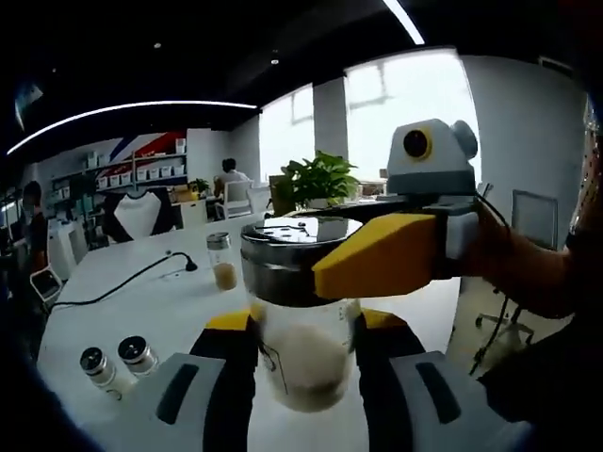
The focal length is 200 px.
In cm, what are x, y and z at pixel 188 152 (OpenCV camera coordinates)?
(-310.0, -188.0, 424.8)

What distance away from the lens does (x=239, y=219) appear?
117.2 cm

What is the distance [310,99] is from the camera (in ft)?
9.68

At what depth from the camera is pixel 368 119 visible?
232.8cm

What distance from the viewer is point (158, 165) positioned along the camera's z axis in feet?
12.37

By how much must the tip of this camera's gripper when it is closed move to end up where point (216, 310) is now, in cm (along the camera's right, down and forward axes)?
(-17.9, 12.0, 21.1)

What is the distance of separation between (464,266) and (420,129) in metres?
0.11

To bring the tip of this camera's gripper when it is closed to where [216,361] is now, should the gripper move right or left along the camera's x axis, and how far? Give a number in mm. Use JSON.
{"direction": "left", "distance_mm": 32}

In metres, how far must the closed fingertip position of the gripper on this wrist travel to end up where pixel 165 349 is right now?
0.29

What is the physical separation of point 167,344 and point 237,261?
0.36 m

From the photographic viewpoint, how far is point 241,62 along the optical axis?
2160 millimetres

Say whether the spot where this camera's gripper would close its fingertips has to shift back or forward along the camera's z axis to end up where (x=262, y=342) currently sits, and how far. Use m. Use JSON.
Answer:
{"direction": "back", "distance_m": 0.040}

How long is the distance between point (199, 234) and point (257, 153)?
3.89 meters

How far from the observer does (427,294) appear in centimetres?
35.3

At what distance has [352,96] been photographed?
7.867ft

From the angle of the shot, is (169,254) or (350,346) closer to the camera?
(350,346)

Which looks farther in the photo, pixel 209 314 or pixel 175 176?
pixel 175 176

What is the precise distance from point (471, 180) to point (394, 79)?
9.036 ft

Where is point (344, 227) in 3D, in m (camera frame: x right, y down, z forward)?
(0.014, 0.001, 0.074)

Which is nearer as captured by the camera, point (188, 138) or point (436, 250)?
point (436, 250)

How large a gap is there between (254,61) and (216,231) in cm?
285.6

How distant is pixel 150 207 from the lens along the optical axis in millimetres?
905

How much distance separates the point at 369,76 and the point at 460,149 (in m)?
2.95

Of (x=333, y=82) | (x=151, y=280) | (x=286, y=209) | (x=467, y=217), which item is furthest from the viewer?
(x=333, y=82)

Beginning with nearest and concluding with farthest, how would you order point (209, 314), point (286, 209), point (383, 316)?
point (383, 316) < point (209, 314) < point (286, 209)

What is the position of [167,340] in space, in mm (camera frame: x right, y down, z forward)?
(-240, 199, 230)

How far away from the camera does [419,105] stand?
5.838 ft
